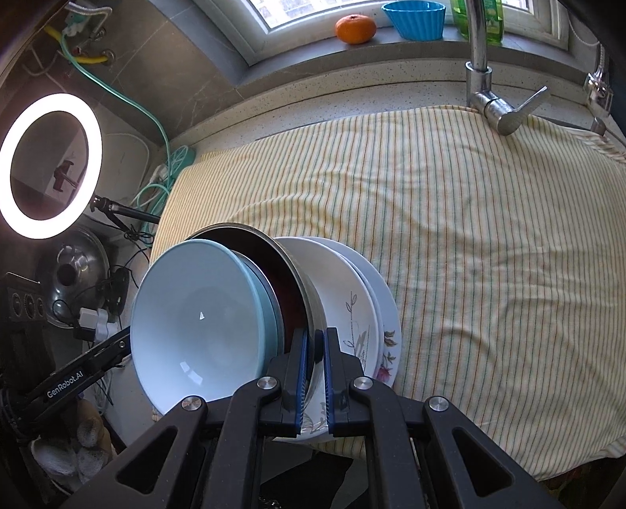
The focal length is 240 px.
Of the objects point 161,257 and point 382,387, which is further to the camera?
point 161,257

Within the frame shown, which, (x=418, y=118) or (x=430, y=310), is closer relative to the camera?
(x=430, y=310)

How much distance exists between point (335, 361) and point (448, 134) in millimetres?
297

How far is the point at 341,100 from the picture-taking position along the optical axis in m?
0.394

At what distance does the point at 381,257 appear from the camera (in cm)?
23.1

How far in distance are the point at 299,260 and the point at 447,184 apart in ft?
0.576

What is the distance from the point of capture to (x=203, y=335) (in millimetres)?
138

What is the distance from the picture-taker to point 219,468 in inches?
1.45

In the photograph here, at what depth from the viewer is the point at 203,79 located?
0.390 metres

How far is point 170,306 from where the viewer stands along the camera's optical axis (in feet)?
0.459

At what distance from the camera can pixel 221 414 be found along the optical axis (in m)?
0.063

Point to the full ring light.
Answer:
(48, 167)

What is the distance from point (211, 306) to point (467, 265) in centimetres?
21.5

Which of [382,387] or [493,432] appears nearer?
[382,387]

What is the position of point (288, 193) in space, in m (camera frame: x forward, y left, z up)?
(0.306, 0.032, 0.078)

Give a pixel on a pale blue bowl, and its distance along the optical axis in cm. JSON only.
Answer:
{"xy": [198, 325], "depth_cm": 13.9}

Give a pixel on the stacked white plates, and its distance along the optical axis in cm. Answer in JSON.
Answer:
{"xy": [352, 309], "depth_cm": 19.5}

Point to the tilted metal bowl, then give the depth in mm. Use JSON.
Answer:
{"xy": [309, 302], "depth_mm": 122}

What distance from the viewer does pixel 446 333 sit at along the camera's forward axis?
0.602 ft

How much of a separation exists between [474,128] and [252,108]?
1.463 feet

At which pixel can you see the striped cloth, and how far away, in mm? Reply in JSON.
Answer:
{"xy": [471, 242], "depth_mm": 197}

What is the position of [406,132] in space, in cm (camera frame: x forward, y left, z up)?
(27.2, -11.9, 15.9)
